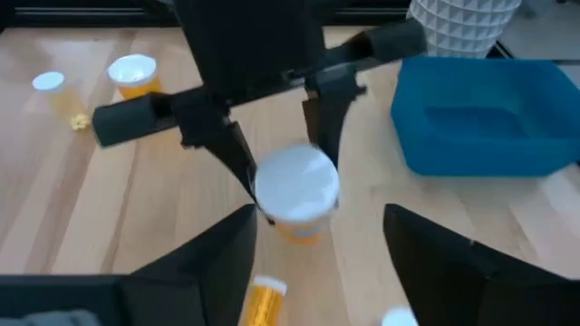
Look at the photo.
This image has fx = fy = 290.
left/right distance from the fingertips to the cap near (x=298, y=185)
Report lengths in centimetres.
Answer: left by 0.7 cm
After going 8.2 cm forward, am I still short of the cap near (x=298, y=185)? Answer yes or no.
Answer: no
